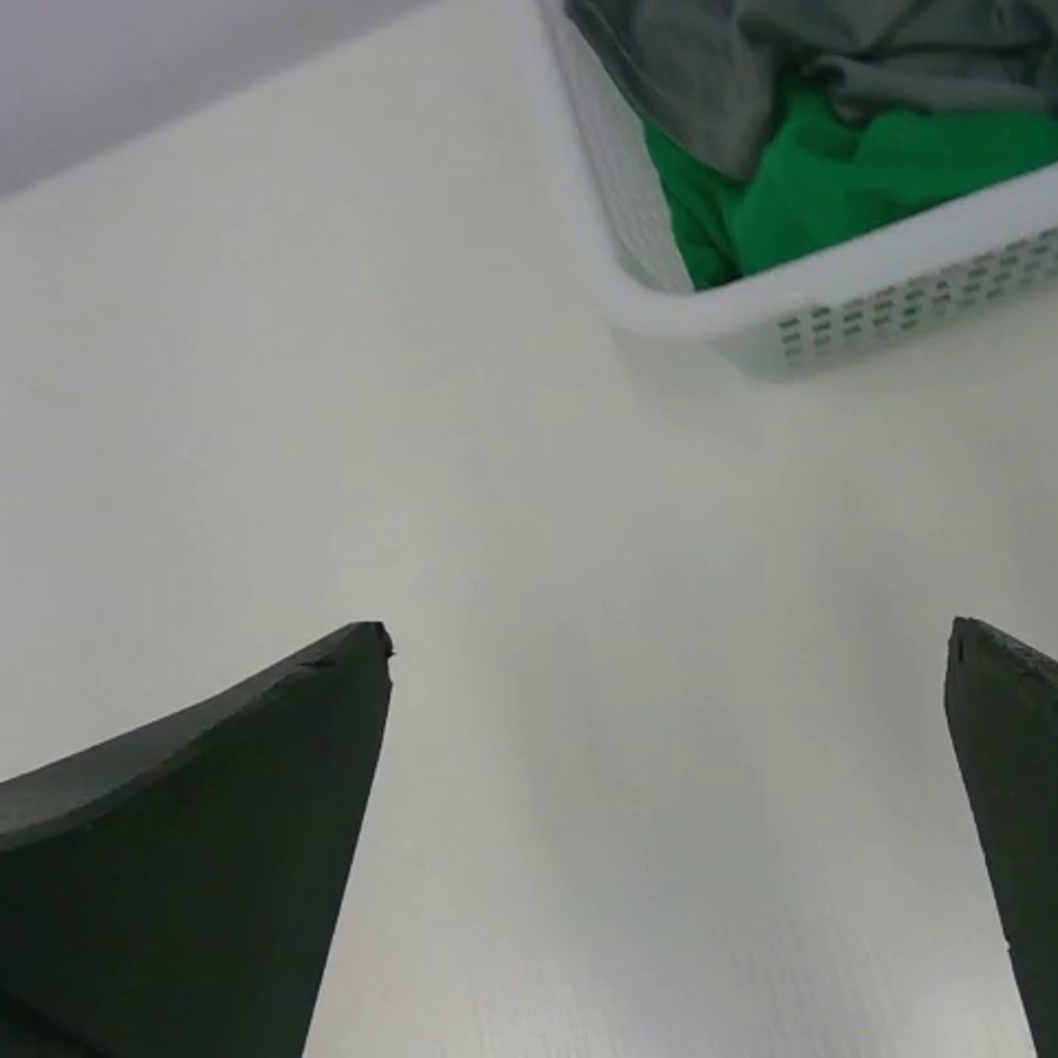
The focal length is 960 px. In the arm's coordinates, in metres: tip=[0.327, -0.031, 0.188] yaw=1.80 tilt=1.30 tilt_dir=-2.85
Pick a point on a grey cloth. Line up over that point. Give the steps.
Grey cloth: at (940, 56)
Spot straight below the gripper: (802, 796)
Error right in the image ≈ 0.068 m
Error up in the image ≈ 0.230 m
Image right, in the arm's axes = (cos(yaw), sin(yaw)) = (cos(1.80), sin(1.80)) = (-0.227, 0.974)
Image up, in the arm's axes = (-sin(yaw), cos(yaw)) = (-0.974, -0.227)
Move = error right * image right + error up * image up = 0.068 * (-0.227, 0.974) + 0.230 * (-0.974, -0.227) = (-0.239, 0.014) m
Goal = tip + move = (0.327, -0.031) + (-0.239, 0.014) = (0.088, -0.017) m
Length of the move = sqrt((-0.239)^2 + 0.014^2) = 0.239 m
Lined up before the move (within 0.02 m)? 0.239 >= 0.02, so no
